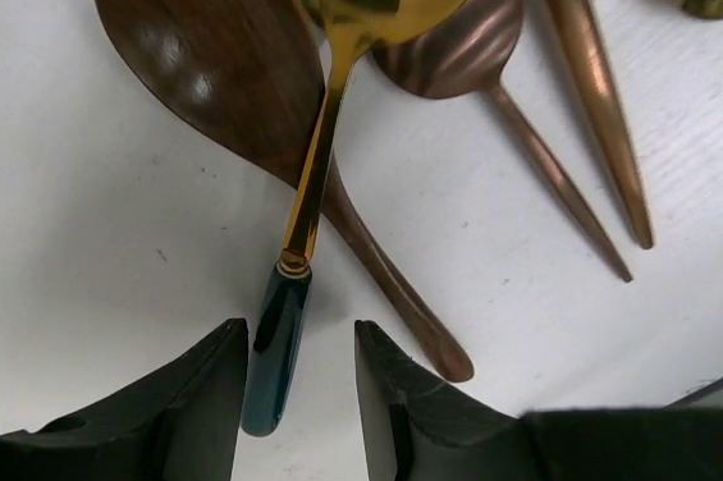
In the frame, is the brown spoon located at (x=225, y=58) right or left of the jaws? Left
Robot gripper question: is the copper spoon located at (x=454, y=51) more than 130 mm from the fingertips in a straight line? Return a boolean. False
